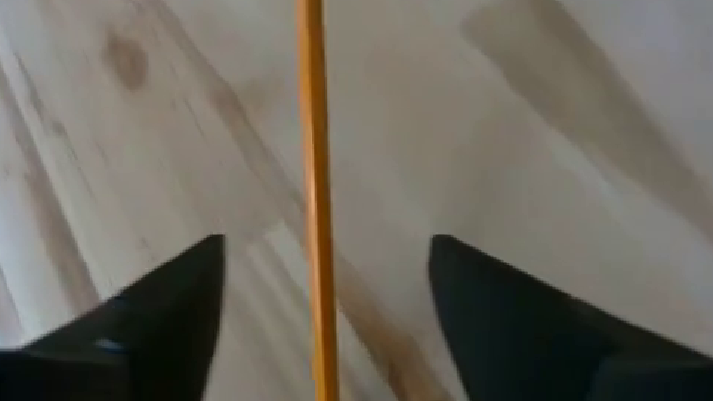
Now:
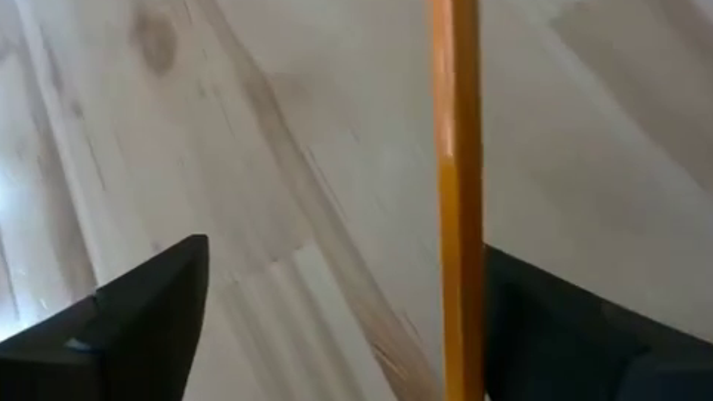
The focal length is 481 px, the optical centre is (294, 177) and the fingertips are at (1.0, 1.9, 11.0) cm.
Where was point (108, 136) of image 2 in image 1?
[90, 149]
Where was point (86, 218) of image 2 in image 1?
[76, 224]
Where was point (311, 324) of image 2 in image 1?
[287, 294]
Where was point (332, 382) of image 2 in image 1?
[310, 342]
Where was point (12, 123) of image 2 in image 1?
out of view
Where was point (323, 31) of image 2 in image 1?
[275, 44]
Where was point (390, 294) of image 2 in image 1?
[351, 261]
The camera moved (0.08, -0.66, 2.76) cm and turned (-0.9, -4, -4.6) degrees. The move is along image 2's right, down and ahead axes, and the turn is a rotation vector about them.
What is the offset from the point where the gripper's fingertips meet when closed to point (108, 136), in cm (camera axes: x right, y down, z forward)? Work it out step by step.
Same point in image 1: (90, 149)
Lens distortion: small
Without the rotation = (90, 149) rotated by (0.9, 4, 4.6) degrees = (131, 128)
Parallax in x = 131 - 108 = 23 px
Pixels from centre = 131 - 294 = -163 px
Depth = (focal length * move right - pixels from centre * move ahead) / parallax = (481 * 0.08 - (-163) * 2.76) / 23 = (38.48 - (-449.88)) / 23 = 488.36 / 23 = 21.2 cm
Right of the camera = (x - centre x) * depth / focal length = (108 - 294) * 21.2 / 481 = -8.2 cm
Down from the camera = (y - centre y) * depth / focal length = (136 - 177) * 21.2 / 481 = -1.8 cm
Offset = (right, down, depth) - fingertips = (-8.2, -1.8, 21.2) - (1.0, 1.9, 11.0) = (-9.2, -3.7, 10.2) cm
Between the fingers? no
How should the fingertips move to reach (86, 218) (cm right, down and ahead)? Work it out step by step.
Same point in image 1: (76, 224)
Lens distortion: small
Without the rotation = (76, 224) rotated by (0.9, 4, 4.6) degrees = (113, 199)
Parallax in x = 113 - 86 = 27 px
Pixels from centre = 113 - 294 = -181 px
Depth = (focal length * move right - pixels from centre * move ahead) / parallax = (481 * 0.08 - (-181) * 2.76) / 27 = (38.48 - (-499.56)) / 27 = 538.04 / 27 = 19.9 cm
Right of the camera = (x - centre x) * depth / focal length = (86 - 294) * 19.9 / 481 = -8.6 cm
Down from the camera = (y - centre y) * depth / focal length = (218 - 177) * 19.9 / 481 = 1.7 cm
Offset = (right, down, depth) - fingertips = (-8.6, 1.7, 19.9) - (1.0, 1.9, 11.0) = (-9.6, -0.2, 8.9) cm
Between the fingers? no
